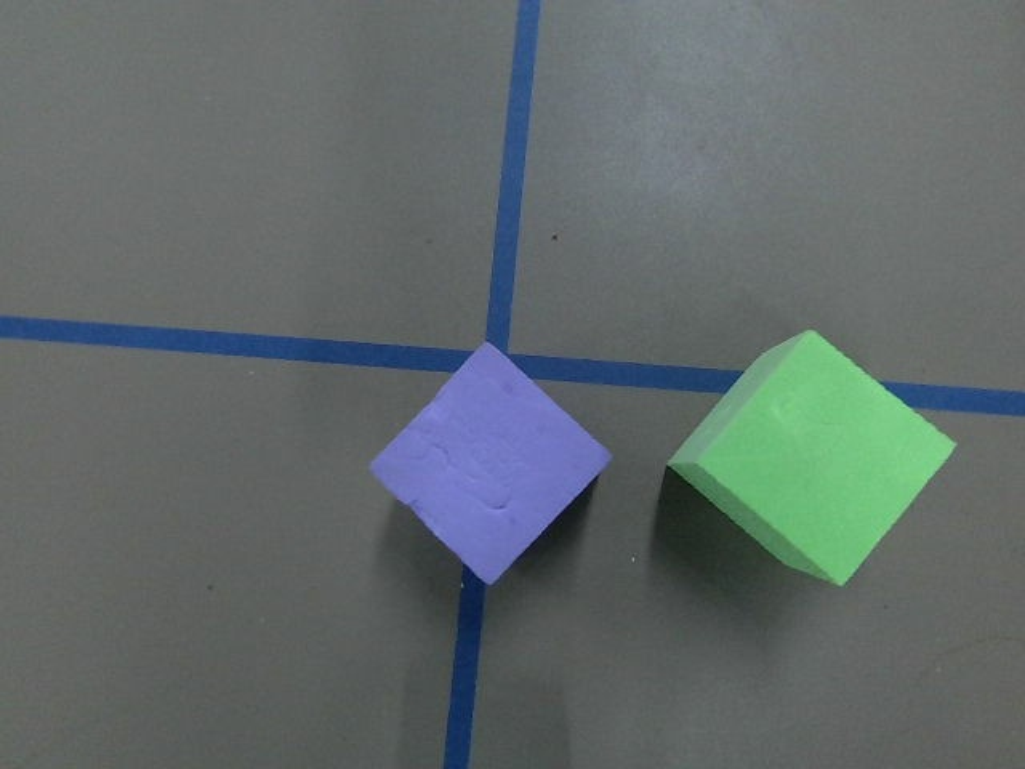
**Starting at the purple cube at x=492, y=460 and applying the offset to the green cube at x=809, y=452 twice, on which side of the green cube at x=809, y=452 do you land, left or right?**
right

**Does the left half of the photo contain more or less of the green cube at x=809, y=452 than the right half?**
less

